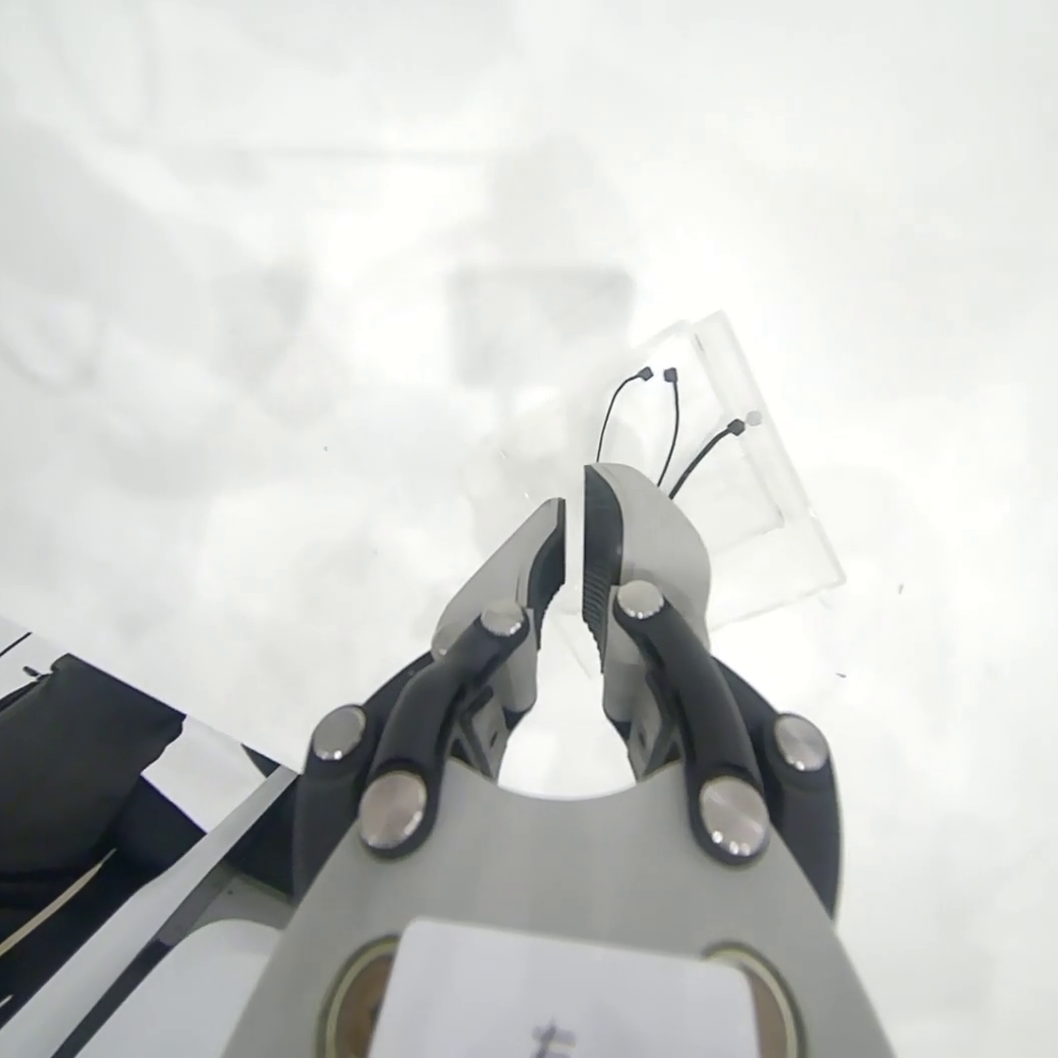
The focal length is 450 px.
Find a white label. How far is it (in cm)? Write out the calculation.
Pixel: (464, 990)
Opposite edges: (388, 988), (748, 988)
Apparent size = 748 - 388 = 360 px
Real size ~ 3.6 cm
Distance from the camera = focal length * real size / apparent size = 450 * 3.6 / 360 = 4.5 cm
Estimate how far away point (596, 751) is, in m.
0.23
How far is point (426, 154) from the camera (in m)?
0.15
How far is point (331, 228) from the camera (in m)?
0.16
